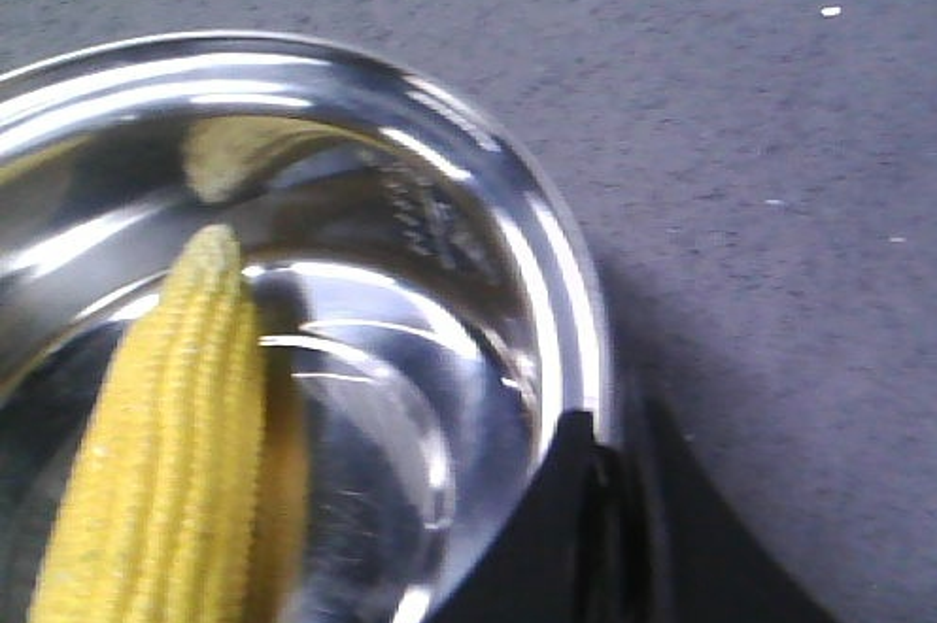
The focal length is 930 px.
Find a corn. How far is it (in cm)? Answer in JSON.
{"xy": [136, 605], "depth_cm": 22.1}
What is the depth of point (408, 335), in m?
0.283
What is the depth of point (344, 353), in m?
0.288
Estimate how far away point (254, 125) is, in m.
0.254
